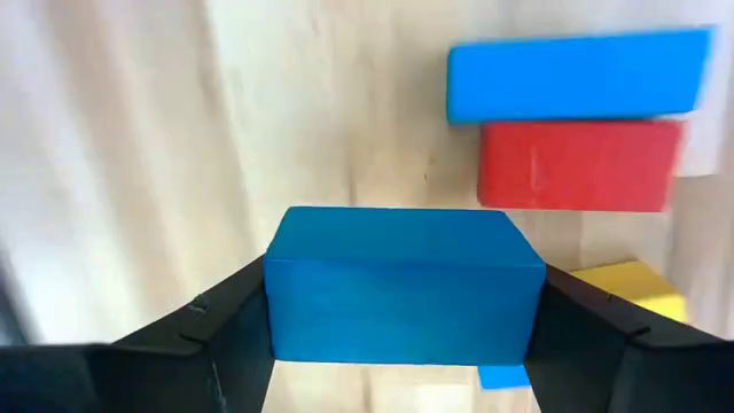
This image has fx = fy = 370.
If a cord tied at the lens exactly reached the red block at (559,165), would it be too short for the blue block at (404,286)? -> no
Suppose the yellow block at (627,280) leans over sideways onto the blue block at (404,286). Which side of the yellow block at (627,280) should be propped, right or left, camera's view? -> left
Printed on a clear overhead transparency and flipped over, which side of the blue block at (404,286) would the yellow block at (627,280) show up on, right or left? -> left
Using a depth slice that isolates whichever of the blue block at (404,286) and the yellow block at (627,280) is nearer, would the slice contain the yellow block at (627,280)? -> no
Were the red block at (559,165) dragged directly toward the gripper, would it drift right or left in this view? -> left
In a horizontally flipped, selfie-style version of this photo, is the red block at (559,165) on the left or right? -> left
